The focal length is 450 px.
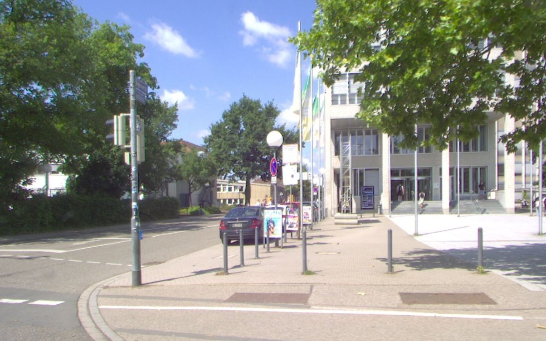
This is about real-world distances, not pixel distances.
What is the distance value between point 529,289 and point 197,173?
166ft

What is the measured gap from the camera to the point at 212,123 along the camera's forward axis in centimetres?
7715

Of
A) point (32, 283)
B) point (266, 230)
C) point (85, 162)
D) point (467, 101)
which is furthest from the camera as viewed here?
point (85, 162)

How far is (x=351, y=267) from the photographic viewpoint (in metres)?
9.62

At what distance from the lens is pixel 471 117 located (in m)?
10.2

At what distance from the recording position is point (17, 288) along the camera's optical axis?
321 inches

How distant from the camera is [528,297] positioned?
6.26m

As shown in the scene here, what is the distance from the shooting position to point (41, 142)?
93.8ft

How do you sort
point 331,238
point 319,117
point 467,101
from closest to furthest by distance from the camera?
point 467,101
point 331,238
point 319,117

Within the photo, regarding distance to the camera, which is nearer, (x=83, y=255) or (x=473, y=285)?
(x=473, y=285)

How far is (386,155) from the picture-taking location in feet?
138

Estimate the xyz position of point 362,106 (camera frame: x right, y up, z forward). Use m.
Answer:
(1.88, 1.28, 9.52)

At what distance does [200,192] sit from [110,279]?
2541 inches

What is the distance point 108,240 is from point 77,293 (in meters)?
11.3

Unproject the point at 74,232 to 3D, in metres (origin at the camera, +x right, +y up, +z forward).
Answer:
(-11.30, -3.38, 25.17)

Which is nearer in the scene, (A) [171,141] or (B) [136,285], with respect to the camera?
(B) [136,285]

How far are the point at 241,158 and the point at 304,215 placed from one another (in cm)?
4870

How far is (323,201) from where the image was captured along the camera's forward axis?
35317mm

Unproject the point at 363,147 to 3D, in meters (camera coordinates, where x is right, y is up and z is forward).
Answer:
(9.70, 2.35, 48.26)

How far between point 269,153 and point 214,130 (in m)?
10.9

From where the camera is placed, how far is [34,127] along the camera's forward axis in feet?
90.4

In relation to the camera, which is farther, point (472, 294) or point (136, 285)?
point (136, 285)

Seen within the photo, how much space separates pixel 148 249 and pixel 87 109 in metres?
13.4
